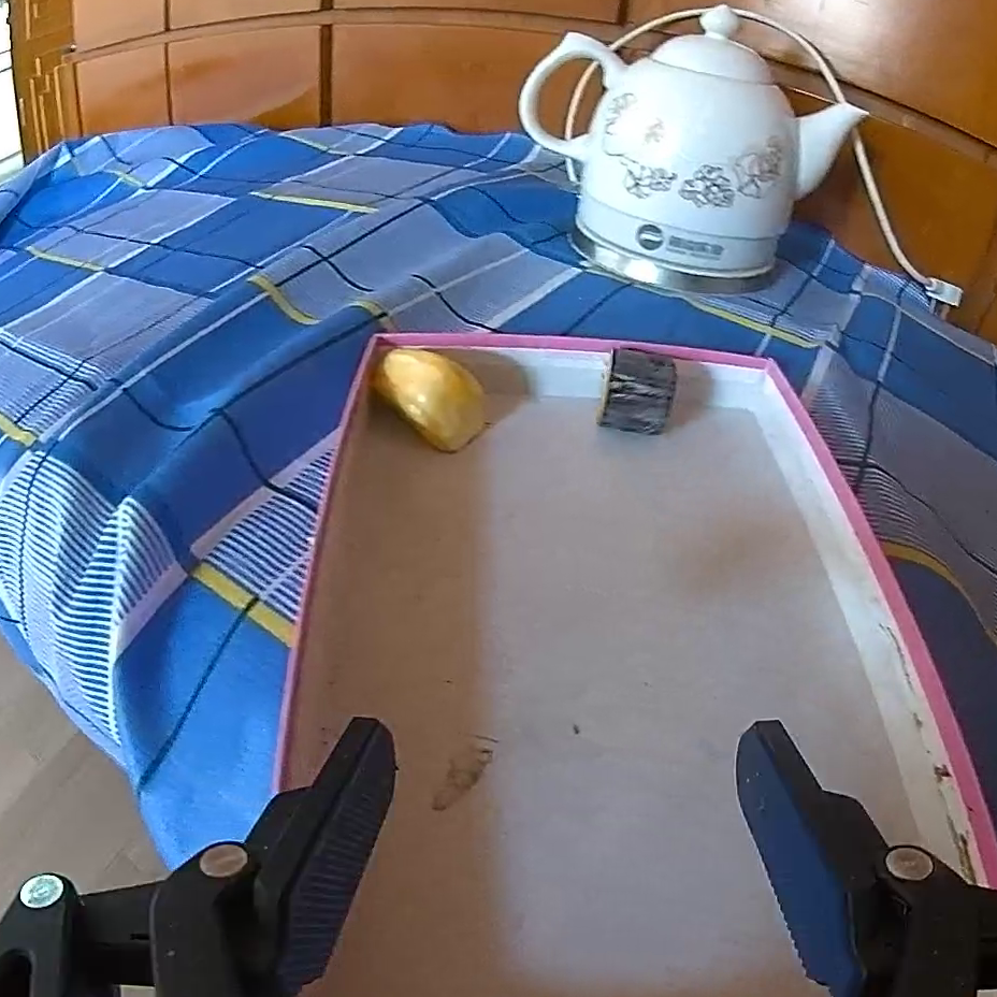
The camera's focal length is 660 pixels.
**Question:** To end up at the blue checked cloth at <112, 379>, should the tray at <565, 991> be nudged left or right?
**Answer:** left

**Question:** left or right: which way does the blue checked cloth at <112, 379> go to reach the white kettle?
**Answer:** right

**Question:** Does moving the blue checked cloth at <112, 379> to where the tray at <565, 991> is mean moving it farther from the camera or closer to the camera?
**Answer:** closer

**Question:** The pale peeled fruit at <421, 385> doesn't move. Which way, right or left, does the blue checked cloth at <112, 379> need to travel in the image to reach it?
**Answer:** right

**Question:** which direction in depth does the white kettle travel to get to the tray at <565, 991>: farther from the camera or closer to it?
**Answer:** closer

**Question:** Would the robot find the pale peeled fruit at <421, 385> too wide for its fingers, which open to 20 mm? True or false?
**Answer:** True.

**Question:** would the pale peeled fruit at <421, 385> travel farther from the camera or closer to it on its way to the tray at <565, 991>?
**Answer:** closer

